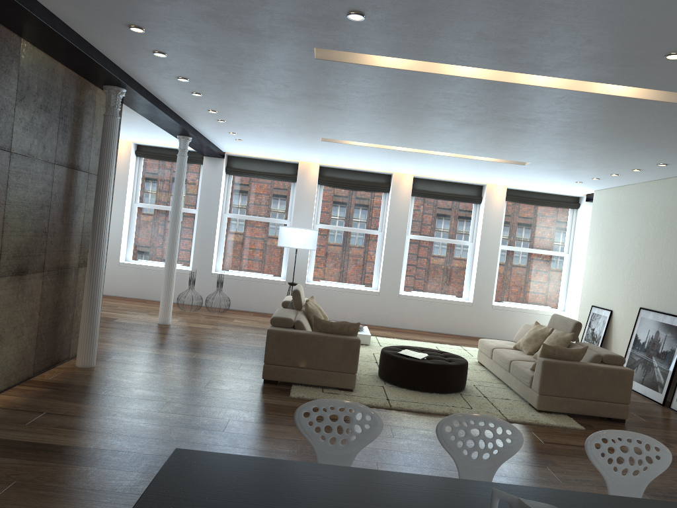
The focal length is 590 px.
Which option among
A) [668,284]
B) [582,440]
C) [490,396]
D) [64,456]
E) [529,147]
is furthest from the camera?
[668,284]

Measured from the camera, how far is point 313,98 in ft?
19.4

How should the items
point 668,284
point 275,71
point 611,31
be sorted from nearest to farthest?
1. point 611,31
2. point 275,71
3. point 668,284

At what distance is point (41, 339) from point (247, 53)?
10.8ft

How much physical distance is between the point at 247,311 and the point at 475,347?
14.3 ft

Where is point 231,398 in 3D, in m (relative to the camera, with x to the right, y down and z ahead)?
(-1.02, 1.37, 5.56)

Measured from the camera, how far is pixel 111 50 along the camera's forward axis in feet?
16.5

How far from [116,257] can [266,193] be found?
3.14 meters

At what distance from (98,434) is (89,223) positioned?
2822 mm

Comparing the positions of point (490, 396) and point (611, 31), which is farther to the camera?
point (490, 396)

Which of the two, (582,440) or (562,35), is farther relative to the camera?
(582,440)

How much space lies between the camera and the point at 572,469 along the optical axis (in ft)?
15.4

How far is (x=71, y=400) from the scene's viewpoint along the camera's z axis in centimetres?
497

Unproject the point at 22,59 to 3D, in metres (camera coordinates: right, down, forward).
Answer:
(-2.52, -1.55, 4.69)

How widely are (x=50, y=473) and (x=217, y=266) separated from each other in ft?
27.0

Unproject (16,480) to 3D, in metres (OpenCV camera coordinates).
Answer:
(-1.89, 1.33, 3.43)

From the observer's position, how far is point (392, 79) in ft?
16.1

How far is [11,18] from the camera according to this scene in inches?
163

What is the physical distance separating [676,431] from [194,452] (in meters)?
5.83

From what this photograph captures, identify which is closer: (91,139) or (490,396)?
(91,139)

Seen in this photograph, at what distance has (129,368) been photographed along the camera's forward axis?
20.3 feet

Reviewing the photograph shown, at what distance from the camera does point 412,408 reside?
19.3 ft

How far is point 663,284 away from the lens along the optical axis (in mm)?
8028
